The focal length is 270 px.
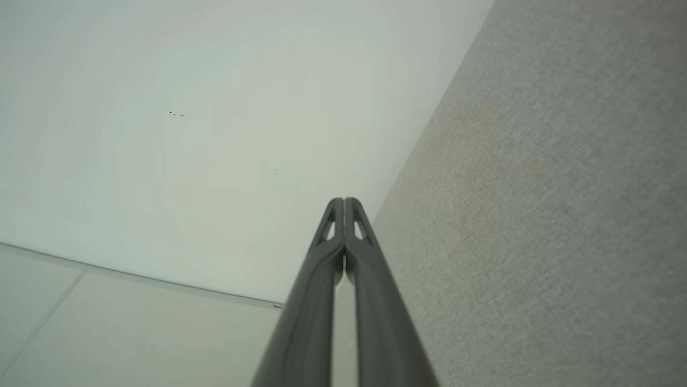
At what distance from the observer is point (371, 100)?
0.577m

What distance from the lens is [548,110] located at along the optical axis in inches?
7.26

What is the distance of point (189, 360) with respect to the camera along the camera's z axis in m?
0.714

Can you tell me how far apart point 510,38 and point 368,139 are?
398mm

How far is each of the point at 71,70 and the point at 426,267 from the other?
857mm

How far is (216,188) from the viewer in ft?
2.467

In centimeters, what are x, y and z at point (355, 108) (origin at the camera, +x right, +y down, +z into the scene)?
(2.9, -18.3, 59.0)

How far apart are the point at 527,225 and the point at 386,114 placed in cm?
46.0

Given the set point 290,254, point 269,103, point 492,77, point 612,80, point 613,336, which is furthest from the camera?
point 290,254

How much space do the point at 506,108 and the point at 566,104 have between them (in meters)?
0.057

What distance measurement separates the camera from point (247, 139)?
0.651 m

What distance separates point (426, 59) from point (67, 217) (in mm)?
1098

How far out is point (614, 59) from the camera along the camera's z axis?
0.146 metres

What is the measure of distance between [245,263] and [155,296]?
29.7 cm

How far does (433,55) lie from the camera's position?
0.515 m

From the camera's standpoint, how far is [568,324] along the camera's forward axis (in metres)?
0.140

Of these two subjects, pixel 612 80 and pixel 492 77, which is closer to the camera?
pixel 612 80

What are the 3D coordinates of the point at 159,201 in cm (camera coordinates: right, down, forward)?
(-52.2, 3.5, 73.5)

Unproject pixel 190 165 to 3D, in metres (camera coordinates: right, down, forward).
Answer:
(-0.414, -0.067, 0.707)

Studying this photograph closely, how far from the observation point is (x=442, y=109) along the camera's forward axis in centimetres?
35.5

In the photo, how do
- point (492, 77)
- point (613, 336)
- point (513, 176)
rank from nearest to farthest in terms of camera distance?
point (613, 336) < point (513, 176) < point (492, 77)

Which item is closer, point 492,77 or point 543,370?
point 543,370
